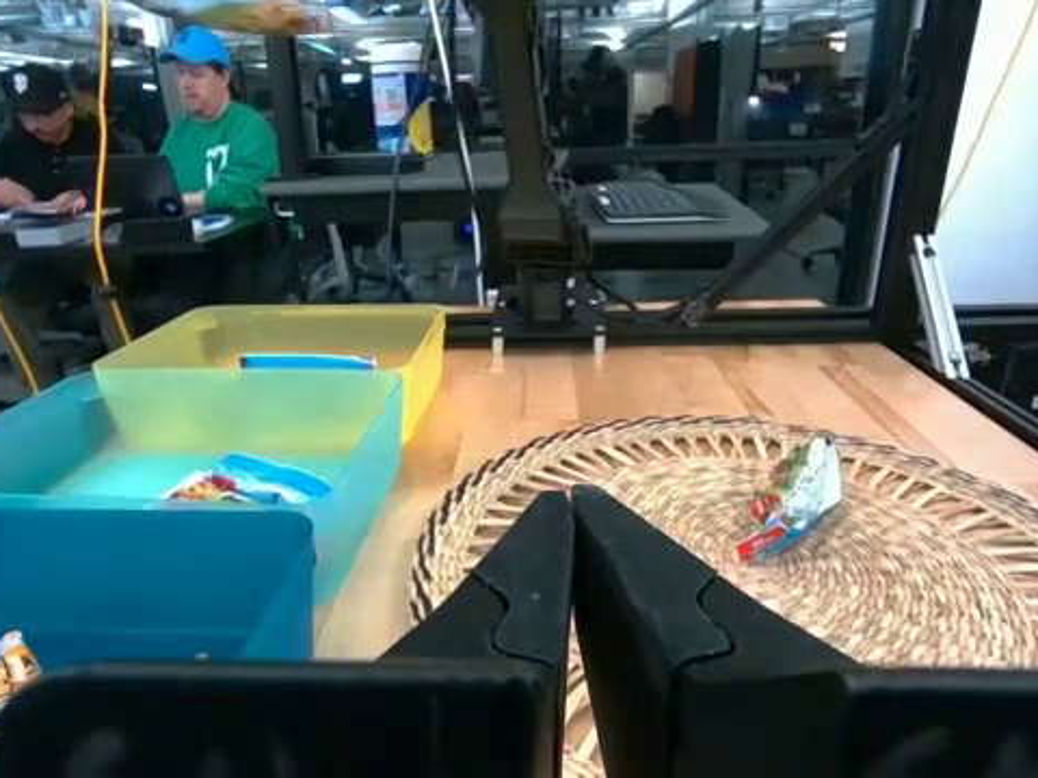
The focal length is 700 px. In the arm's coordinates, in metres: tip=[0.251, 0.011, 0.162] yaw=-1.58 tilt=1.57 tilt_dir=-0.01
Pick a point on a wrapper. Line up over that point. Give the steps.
Wrapper: pixel (803, 495)
Spot straight below the gripper: below the image
Gap right in the image: about 0.168 m
Gap up in the image: about 0.267 m
Image right, in the arm's axes = (cos(yaw), sin(yaw)) = (cos(-1.58), sin(-1.58)) = (-0.009, -1.000)
Image up, in the arm's axes = (-sin(yaw), cos(yaw)) = (1.000, -0.009)
Move = gap right * image right + gap up * image up = 0.168 * (-0.009, -1.000) + 0.267 * (1.000, -0.009) = (0.265, -0.170) m
New position = tip + move = (0.251, 0.011) + (0.265, -0.170) = (0.516, -0.159) m
Distance to move = sqrt(0.265^2 + (-0.170)^2) = 0.315 m
Lined up before the move (within 0.02 m)? 0.315 >= 0.02, so no
